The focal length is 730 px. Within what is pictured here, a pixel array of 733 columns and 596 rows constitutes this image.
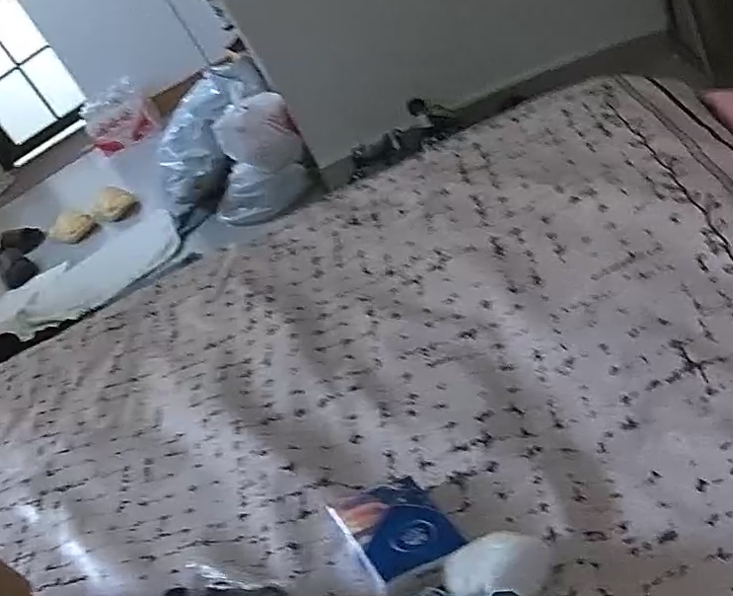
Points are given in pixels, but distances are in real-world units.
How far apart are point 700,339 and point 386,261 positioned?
0.27m

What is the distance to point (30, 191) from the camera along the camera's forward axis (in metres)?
2.80

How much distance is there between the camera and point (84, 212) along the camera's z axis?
7.199 feet

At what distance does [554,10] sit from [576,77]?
15.6 cm

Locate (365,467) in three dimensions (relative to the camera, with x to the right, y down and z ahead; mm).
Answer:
(0, 102, 439)

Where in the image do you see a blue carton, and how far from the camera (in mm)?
(405, 532), 352 mm

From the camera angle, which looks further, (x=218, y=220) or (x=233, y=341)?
(x=218, y=220)

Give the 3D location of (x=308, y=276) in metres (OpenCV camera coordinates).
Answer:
(-0.048, -0.018, 0.614)

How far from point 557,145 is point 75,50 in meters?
2.40

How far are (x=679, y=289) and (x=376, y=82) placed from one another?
1238mm

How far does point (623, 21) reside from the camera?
1529 millimetres

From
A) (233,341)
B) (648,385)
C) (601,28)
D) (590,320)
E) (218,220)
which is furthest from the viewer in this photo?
(218,220)

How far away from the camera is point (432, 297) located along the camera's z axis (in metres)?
0.53

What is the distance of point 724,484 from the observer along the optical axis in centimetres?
31.8

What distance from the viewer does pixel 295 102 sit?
155.7 cm

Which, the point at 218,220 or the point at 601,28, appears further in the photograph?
the point at 218,220

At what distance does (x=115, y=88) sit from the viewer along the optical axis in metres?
2.51

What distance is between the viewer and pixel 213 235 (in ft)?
5.74
